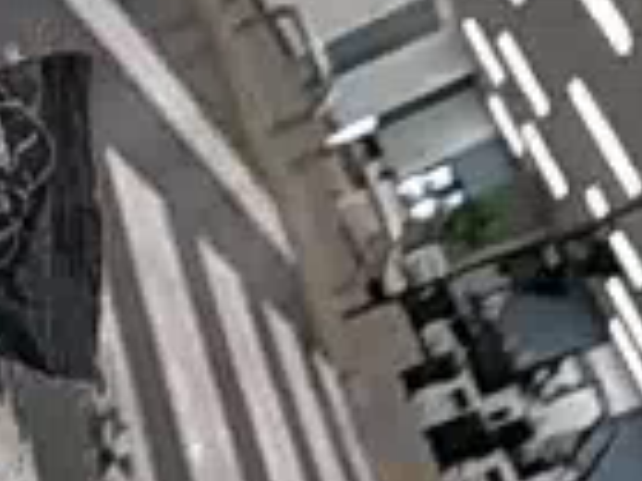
<question>Give the depth of the surface at (293, 418) relative to the camera. (Unit: metres) Round it.</question>
<answer>about 5.0 meters</answer>
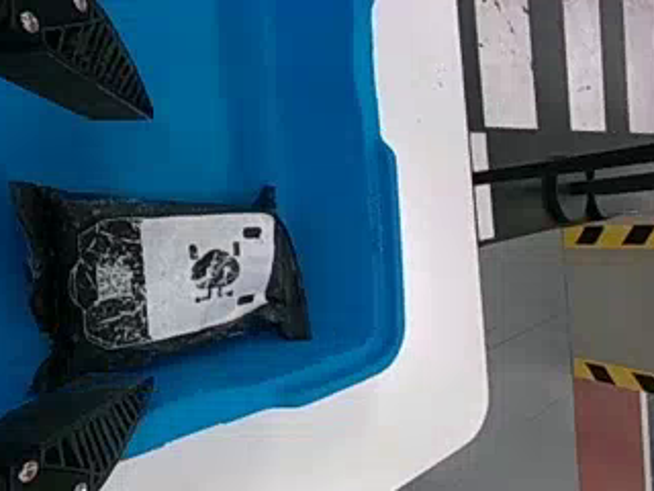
<question>Give the depth of the surface at (628, 414) relative to the camera. (Unit: metres) Round it.</question>
<answer>about 2.4 meters</answer>
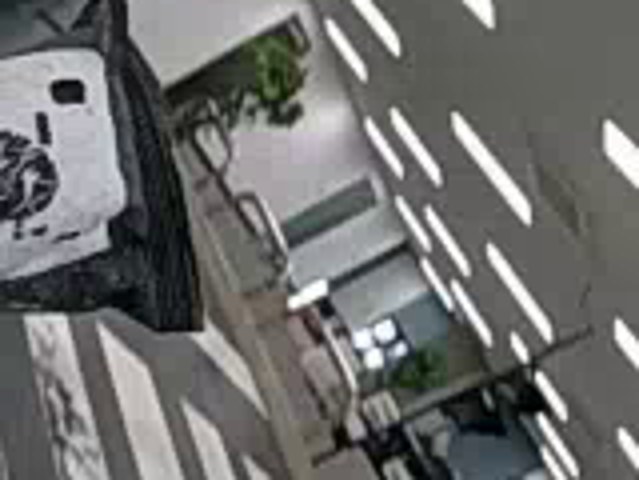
<question>Give the depth of the surface at (593, 98) relative to the camera. (Unit: metres) Round it.</question>
<answer>about 4.5 meters</answer>
